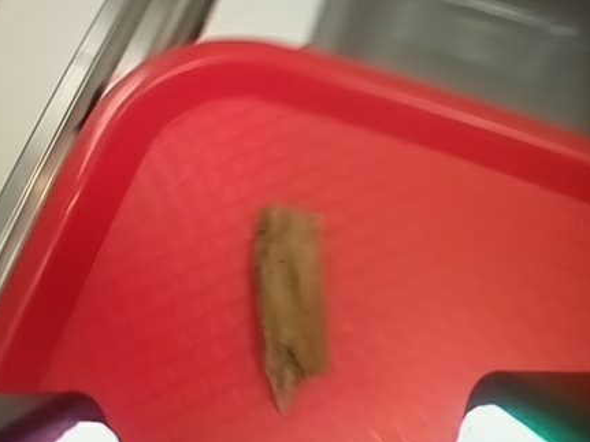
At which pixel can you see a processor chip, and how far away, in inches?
The camera can't see the processor chip from here.
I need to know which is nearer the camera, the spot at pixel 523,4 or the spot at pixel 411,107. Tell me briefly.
The spot at pixel 411,107 is closest.
